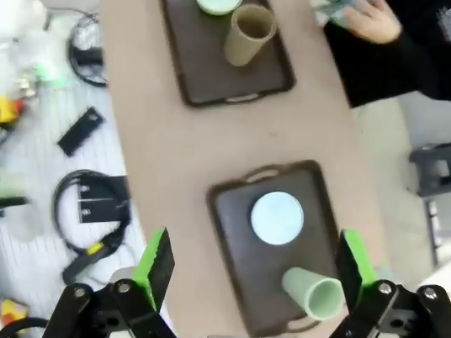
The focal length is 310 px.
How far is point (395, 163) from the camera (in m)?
1.949
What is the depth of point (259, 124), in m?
0.733
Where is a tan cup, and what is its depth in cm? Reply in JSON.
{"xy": [253, 26], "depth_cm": 64.6}
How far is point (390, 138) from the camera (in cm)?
196.5
